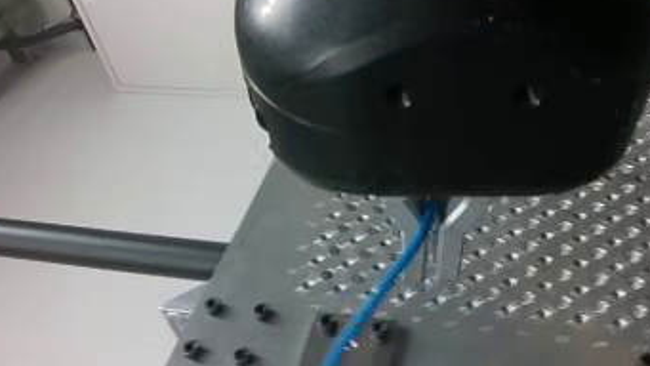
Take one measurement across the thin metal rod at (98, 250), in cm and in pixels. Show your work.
Real size ≈ 2.7 cm
Endpoints: (97, 266), (101, 230)
Size in the image = √((101 - 97)² + (266 - 230)²) = 36 px
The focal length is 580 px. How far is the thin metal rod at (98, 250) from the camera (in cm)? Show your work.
Distance from the camera = focal length · real size / size in the image = 580 · 2.7 / 36 = 43.5 cm
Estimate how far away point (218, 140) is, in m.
1.608
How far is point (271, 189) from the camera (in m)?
0.416
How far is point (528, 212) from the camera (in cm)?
38.1
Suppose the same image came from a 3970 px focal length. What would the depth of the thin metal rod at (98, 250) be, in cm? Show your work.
Distance from the camera = focal length · real size / size in the image = 3970 · 2.7 / 36 = 297.8 cm
